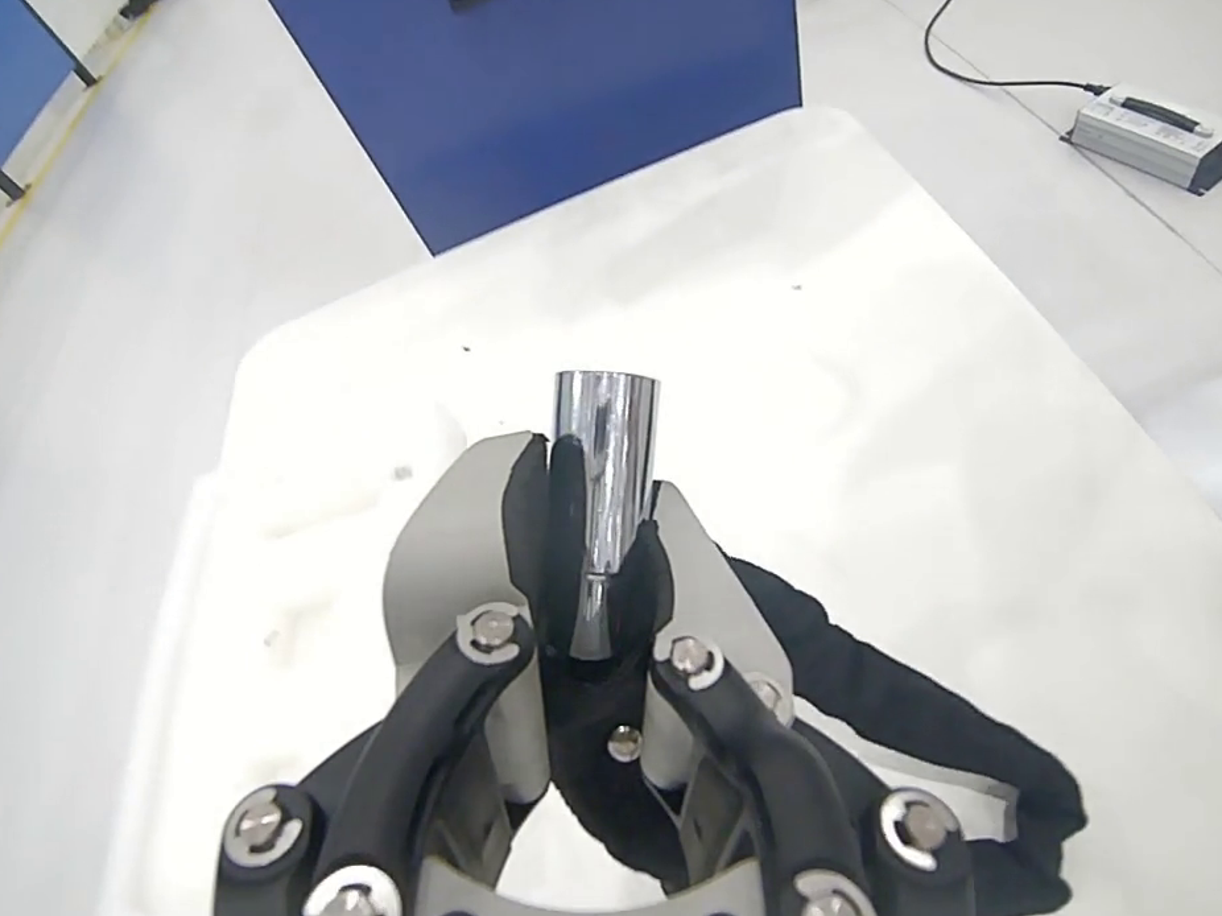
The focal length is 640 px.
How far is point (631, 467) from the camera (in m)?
0.113
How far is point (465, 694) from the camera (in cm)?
7.9
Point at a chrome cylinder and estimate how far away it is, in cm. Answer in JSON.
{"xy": [603, 413], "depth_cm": 11.2}
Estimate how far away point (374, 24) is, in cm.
49.5
